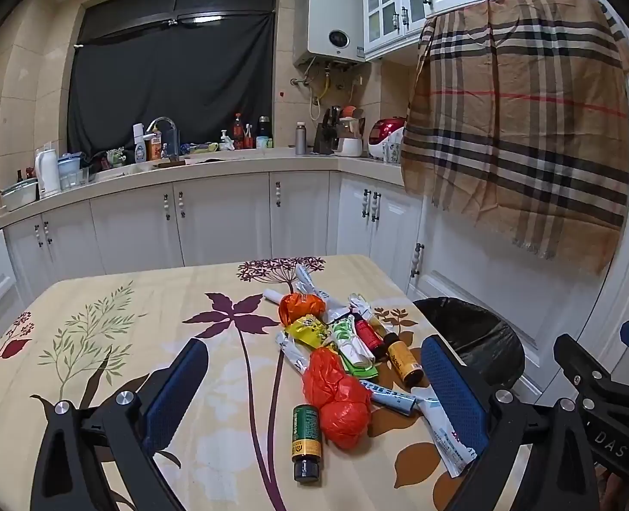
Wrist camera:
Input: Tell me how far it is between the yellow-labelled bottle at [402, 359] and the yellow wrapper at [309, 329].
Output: about 11.4 centimetres
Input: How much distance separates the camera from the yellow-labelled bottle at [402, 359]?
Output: about 25.8 centimetres
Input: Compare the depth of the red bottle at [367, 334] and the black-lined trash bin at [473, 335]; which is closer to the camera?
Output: the red bottle
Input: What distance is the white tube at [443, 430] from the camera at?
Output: about 17.3 centimetres
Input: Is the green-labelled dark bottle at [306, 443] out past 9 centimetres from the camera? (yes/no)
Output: yes
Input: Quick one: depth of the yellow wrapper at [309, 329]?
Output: about 30.6 centimetres
